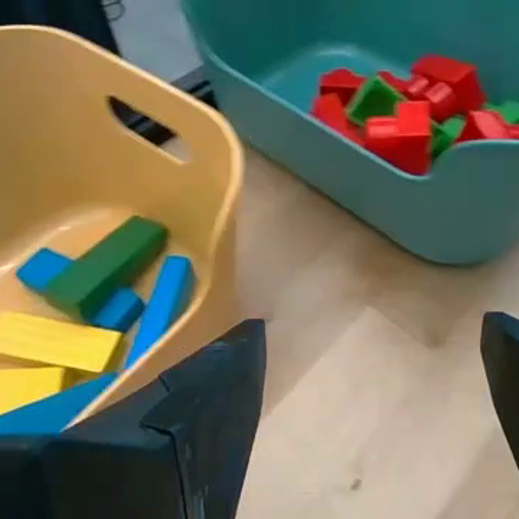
Q1. If this photo were flipped top-to-bottom, on which side would the green block at [118, 258] appear, left or right?
A: right B: left
A1. B: left

Q2. Suppose the picture is shown in a mirror. Does the green block at [118, 258] then appear on the right?
A: no B: yes
A2. B: yes

